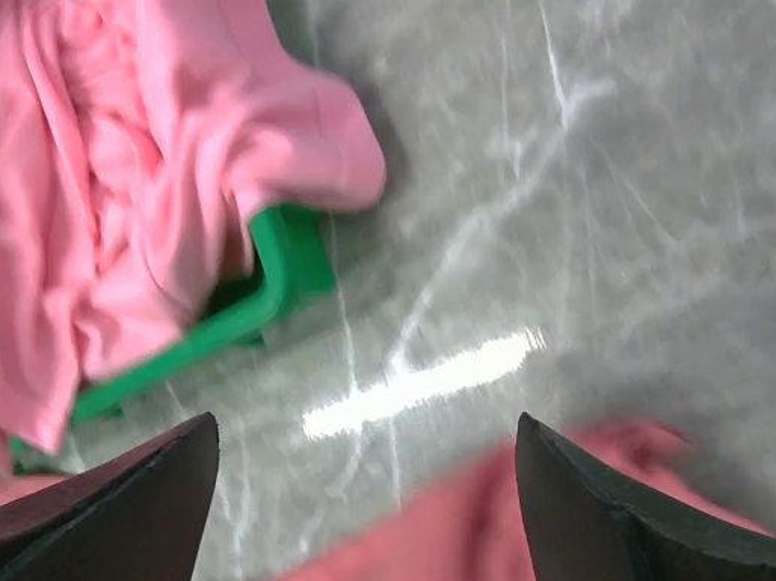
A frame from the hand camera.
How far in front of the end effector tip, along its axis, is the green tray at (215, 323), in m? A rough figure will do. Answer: 0.10
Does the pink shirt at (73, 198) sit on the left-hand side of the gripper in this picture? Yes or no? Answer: Yes.
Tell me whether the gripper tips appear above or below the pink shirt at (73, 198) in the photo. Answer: Below.
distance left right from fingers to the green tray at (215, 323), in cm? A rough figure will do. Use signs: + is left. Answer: 7
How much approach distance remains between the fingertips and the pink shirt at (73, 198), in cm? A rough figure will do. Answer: 15
